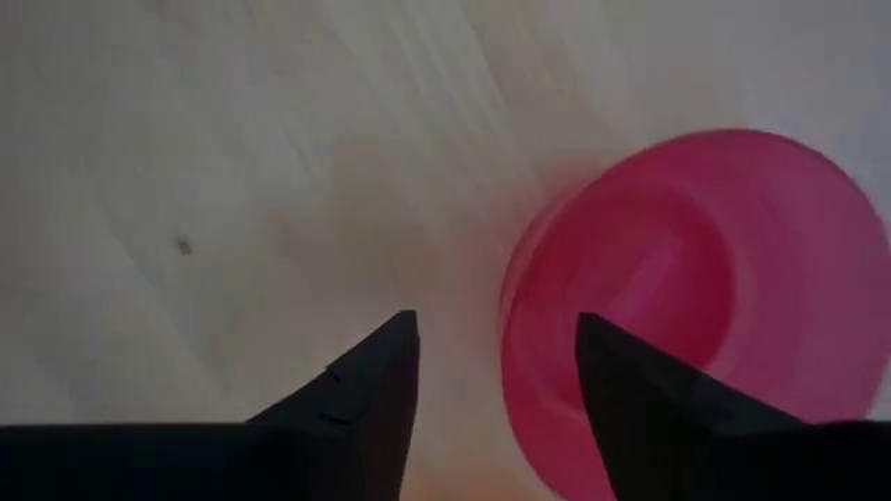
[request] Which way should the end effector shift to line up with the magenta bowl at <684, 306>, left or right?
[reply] right
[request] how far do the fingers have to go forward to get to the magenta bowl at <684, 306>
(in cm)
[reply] 5.9
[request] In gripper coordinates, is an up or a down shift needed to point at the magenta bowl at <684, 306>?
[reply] down
